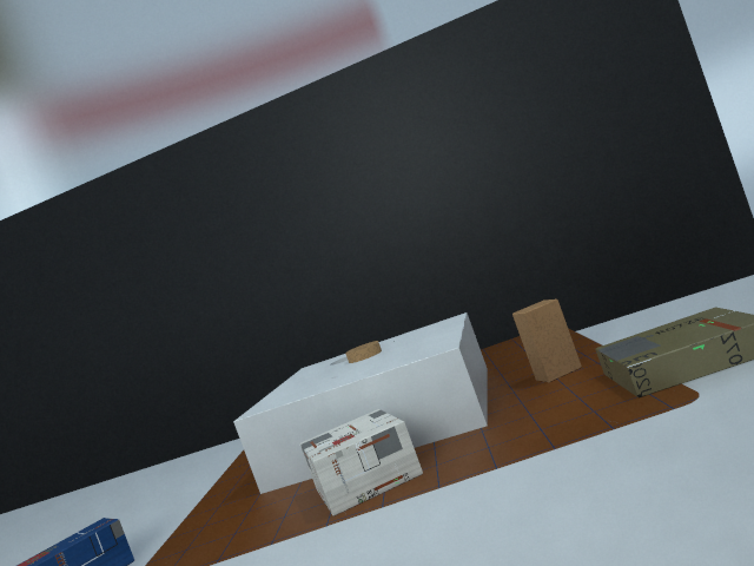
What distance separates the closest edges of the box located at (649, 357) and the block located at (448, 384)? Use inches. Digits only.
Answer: 4
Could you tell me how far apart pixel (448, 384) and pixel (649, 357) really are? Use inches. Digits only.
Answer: 6
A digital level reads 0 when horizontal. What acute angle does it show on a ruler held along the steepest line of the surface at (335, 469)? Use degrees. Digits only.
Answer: 90
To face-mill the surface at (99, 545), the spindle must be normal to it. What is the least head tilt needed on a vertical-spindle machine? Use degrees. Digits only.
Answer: 90
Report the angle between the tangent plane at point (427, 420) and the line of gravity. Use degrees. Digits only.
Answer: 0
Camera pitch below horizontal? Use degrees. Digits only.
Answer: 2
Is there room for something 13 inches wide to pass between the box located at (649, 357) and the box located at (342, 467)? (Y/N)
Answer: N.
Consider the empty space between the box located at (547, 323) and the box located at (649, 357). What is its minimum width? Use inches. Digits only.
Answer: 2
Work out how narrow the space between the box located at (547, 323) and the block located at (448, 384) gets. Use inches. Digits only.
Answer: 2
